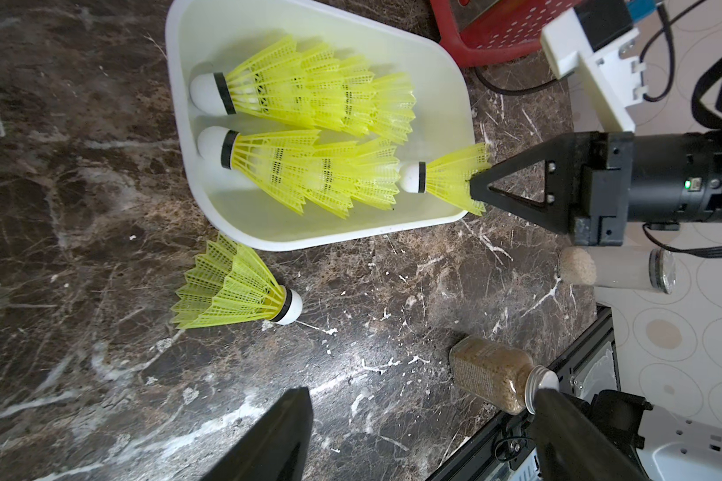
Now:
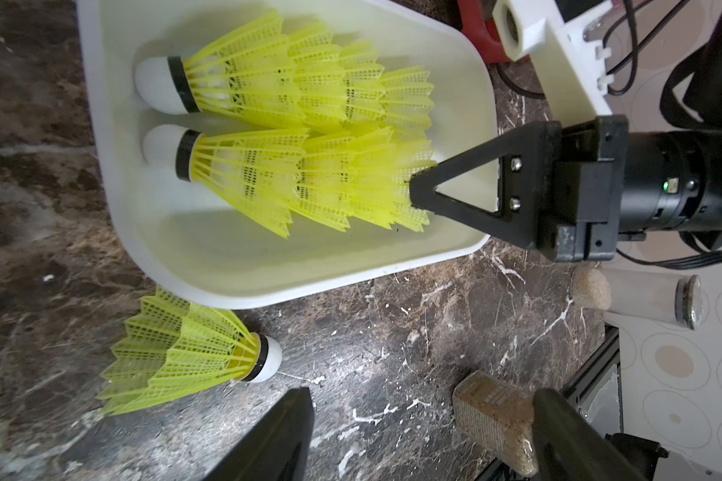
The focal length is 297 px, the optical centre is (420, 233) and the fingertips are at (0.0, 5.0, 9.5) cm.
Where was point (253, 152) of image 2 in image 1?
[281, 150]
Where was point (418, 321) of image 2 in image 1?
[415, 288]
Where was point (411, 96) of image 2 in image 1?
[397, 95]
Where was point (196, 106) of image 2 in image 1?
[233, 109]
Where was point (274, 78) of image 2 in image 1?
[291, 85]
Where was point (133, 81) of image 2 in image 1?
[189, 92]
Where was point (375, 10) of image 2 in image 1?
[366, 30]
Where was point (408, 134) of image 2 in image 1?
[396, 126]
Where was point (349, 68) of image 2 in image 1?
[347, 76]
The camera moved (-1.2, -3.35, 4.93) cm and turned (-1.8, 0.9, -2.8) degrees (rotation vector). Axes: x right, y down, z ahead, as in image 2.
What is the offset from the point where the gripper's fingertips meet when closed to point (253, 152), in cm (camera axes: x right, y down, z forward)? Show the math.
Match in image 1: (281, 150)
Lens distortion: small, but non-square pixels can throw off triangulation
Depth by eye ≈ 16.5 cm
Right of the camera ≈ -9.2 cm
Down from the camera ≈ -4.2 cm
Offset = (right, down, depth) - fingertips = (-9.2, -4.2, 16.5) - (0.0, 5.0, 9.5) = (-9.2, -9.2, 7.0) cm
Between the fingers? no
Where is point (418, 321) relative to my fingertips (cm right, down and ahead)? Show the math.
Match in image 1: (415, 288)
Lens distortion: small
With the camera's turn undone = (415, 288) rotated by (1.8, -0.9, 2.8) degrees = (408, 278)
Parallax in y = 278 - 321 = -43 px
Pixels from centre = 278 - 233 = 45 px
Depth = (focal length * move down - pixels from centre * move ahead) / parallax = (297 * (-3.35) - 45 * 4.93) / (-43) = (-994.95 - 221.85) / (-43) = -1216.8 / (-43) = 28.3 cm
Right of the camera ≈ -0.1 cm
Down from the camera ≈ 7.9 cm
Offset = (right, down, depth) - fingertips = (-0.1, 7.9, 28.3) - (0.0, 5.0, 9.5) = (-0.1, 2.9, 18.8) cm
Between the fingers? no
